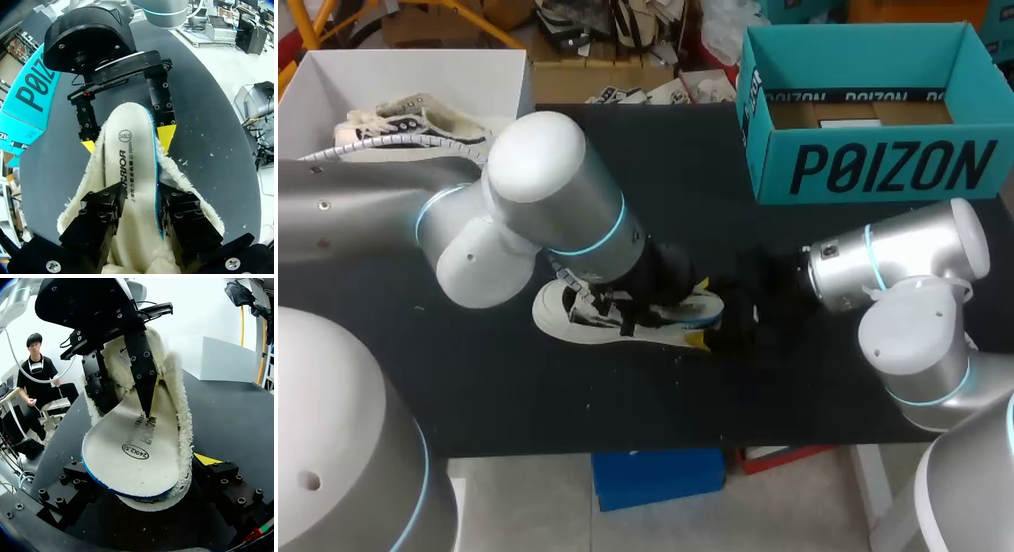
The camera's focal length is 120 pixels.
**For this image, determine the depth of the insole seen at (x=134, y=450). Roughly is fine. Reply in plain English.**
That's 8 cm.

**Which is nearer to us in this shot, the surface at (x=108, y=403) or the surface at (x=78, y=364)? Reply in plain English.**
The surface at (x=108, y=403), by the look of it.

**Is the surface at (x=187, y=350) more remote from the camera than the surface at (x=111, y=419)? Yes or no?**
Yes

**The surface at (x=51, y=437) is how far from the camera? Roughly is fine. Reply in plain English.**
130 cm, roughly.

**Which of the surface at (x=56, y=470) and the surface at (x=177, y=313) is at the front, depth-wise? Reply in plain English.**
The surface at (x=56, y=470) is nearer the lens.

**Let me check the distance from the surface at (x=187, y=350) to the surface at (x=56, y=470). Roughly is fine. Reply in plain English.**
Straight line: 48 cm.

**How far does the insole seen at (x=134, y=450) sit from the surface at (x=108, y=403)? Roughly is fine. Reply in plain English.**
The distance is about 6 cm.

